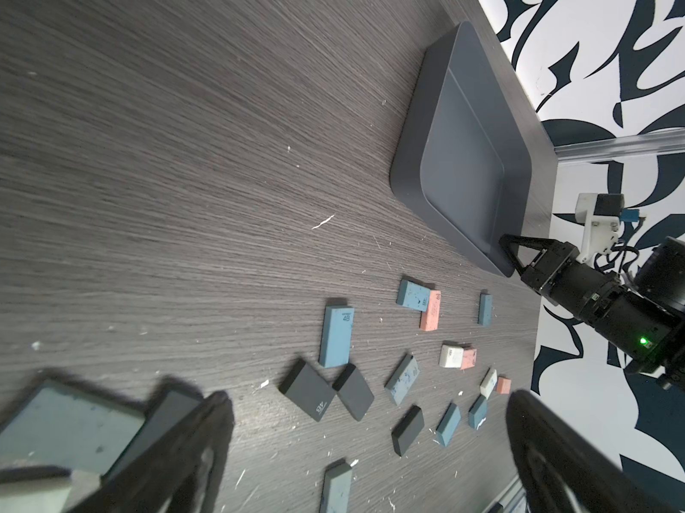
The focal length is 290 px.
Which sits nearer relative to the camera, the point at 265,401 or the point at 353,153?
the point at 265,401

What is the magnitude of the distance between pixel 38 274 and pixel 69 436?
6.8 cm

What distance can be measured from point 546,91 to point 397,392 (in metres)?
0.62

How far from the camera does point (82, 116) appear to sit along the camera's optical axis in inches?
5.34

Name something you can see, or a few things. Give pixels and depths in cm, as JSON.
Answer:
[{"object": "grey eraser", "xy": [65, 426], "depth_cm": 13.7}]

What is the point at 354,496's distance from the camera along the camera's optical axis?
279 mm

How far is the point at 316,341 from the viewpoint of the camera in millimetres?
233

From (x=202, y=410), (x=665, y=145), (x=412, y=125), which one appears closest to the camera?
(x=202, y=410)

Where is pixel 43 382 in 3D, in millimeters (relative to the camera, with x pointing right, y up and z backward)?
(-129, -51, -137)

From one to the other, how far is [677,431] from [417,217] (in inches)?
28.56

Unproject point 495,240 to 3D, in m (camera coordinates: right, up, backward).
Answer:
(0.241, 0.024, -0.432)

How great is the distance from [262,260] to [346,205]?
0.08m

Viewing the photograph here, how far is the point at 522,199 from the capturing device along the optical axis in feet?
1.39

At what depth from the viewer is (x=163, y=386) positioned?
0.17m

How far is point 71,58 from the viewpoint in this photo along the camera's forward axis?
131 millimetres

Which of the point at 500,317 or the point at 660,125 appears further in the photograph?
the point at 660,125

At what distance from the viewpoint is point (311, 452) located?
23.9 centimetres

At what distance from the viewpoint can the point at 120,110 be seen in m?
0.14
